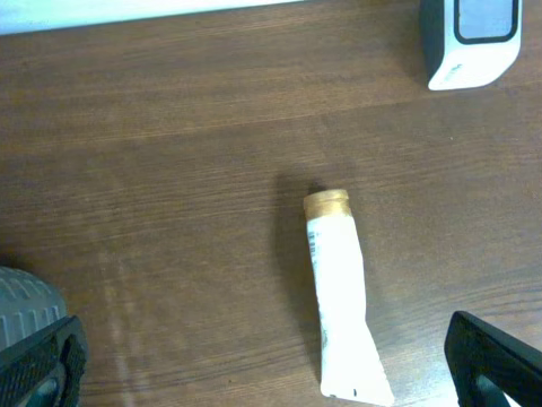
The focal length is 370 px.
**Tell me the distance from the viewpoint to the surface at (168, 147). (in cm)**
42.0 cm.

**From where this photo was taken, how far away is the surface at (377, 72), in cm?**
45.4 cm.

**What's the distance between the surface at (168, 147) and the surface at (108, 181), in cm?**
7.6 cm.

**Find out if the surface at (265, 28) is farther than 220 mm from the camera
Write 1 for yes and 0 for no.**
1

